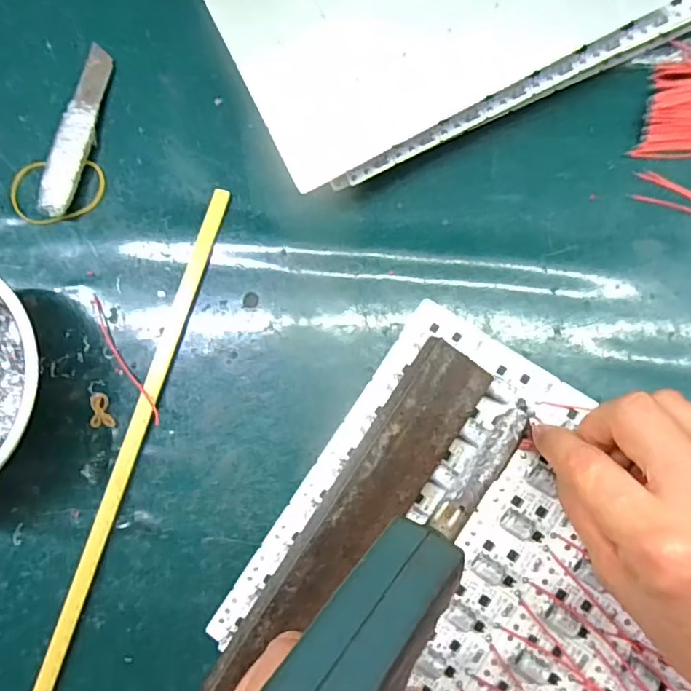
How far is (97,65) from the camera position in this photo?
344mm

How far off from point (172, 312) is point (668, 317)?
25.8 cm

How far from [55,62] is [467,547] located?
1.197ft

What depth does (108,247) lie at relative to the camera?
325 millimetres

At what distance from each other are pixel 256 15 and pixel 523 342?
21.8 cm

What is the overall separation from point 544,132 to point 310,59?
0.127 meters

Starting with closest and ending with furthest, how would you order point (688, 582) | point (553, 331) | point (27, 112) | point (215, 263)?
1. point (688, 582)
2. point (553, 331)
3. point (215, 263)
4. point (27, 112)

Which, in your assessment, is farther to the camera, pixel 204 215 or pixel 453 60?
pixel 204 215

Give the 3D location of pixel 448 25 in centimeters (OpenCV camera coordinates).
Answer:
(5.1, -15.9, 28.9)

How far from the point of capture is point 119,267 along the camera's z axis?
321 mm

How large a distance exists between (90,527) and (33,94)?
0.258 m

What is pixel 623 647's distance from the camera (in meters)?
0.250

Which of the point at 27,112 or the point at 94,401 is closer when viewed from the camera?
the point at 94,401

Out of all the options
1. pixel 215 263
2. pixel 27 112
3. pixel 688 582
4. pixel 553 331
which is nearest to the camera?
pixel 688 582

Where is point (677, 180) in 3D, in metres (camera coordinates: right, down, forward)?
(0.169, -0.083, 0.290)

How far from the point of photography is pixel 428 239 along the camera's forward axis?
30.0 cm

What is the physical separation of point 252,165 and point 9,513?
23.4cm

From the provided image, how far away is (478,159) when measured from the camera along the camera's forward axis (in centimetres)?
30.3

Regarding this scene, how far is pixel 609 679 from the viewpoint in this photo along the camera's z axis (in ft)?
0.819

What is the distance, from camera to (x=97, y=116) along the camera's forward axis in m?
0.338

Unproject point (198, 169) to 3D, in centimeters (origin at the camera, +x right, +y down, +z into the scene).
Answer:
(-8.3, -9.9, 32.6)

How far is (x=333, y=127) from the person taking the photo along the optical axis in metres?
0.290

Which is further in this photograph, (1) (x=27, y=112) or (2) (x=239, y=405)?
(1) (x=27, y=112)
